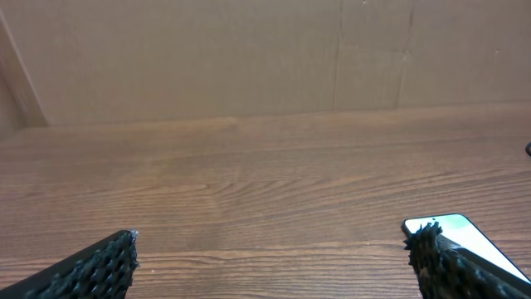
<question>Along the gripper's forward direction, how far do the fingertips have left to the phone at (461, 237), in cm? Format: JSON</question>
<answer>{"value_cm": 14.5}</answer>
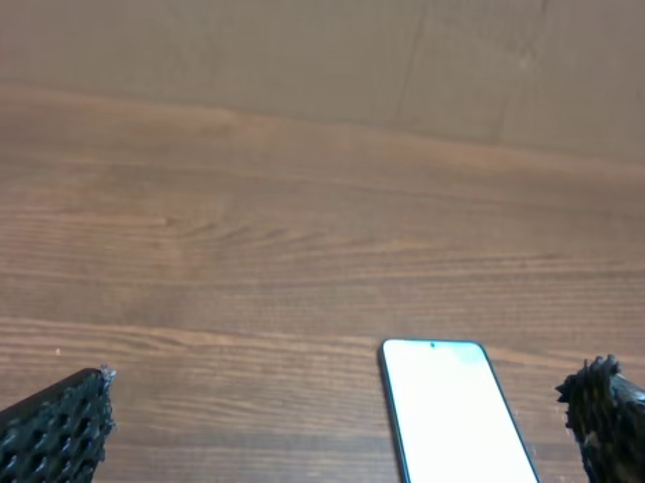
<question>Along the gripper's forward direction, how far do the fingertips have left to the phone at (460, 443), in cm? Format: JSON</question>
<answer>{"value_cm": 11.2}</answer>
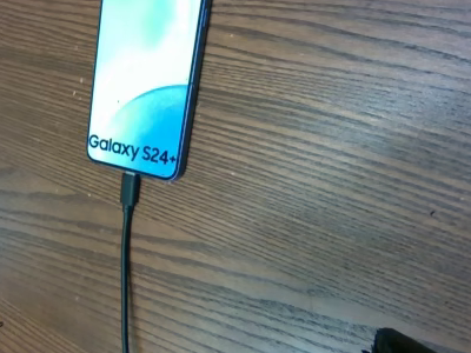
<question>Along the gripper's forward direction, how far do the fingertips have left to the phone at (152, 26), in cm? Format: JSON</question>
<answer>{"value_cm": 17.8}</answer>
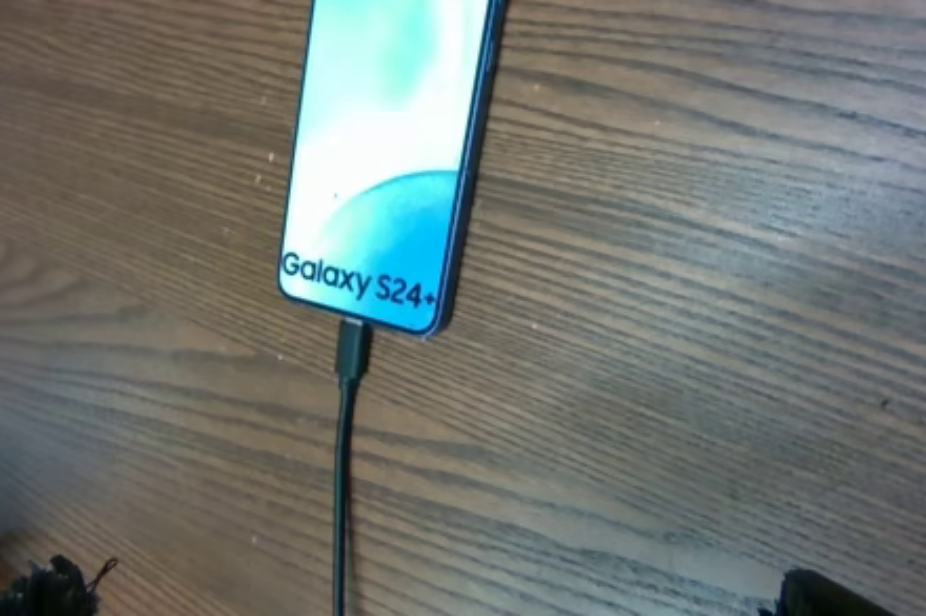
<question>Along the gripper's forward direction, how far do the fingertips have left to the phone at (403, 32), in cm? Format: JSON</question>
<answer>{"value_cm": 18.3}</answer>
